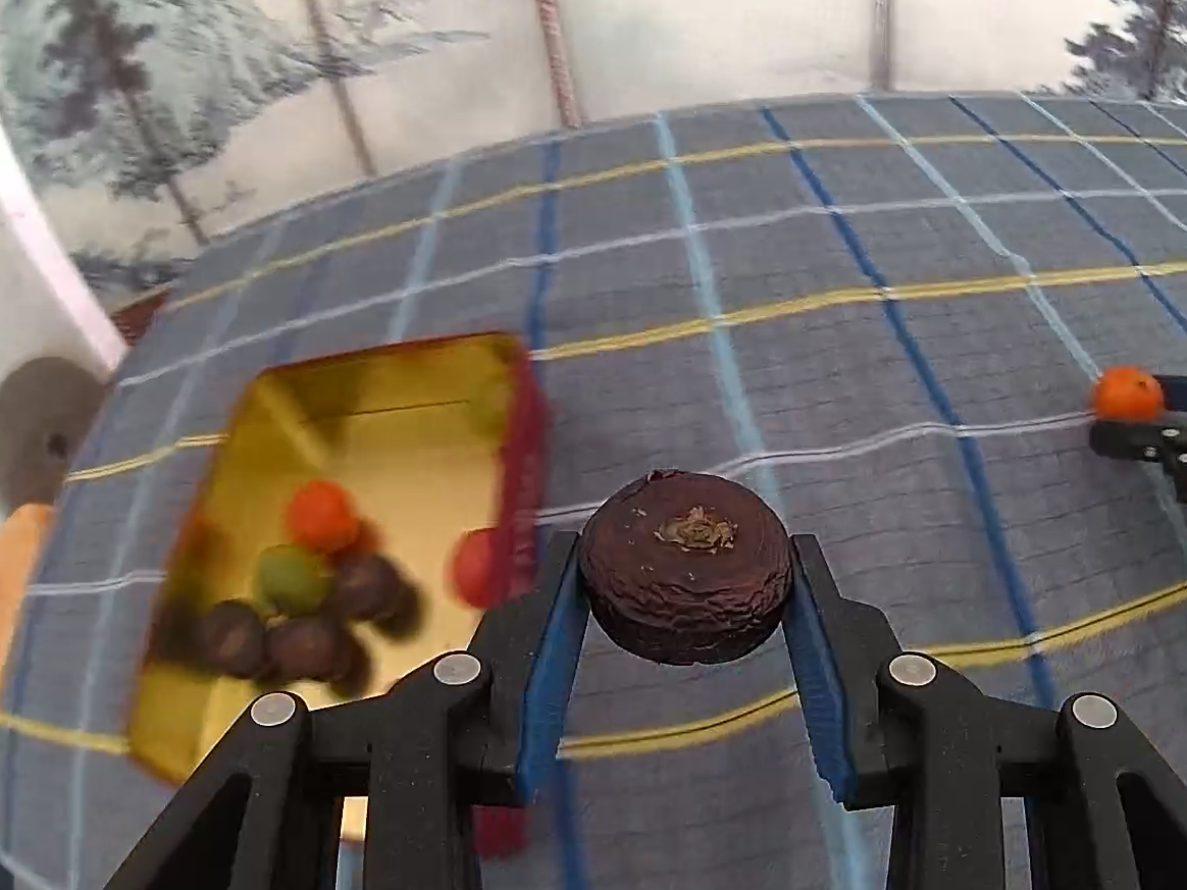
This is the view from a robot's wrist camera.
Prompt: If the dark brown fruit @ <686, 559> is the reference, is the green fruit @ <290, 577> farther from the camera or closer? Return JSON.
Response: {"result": "farther"}

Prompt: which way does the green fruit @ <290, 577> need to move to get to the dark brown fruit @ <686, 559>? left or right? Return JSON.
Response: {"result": "right"}

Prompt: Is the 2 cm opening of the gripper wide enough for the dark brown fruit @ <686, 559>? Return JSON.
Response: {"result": false}

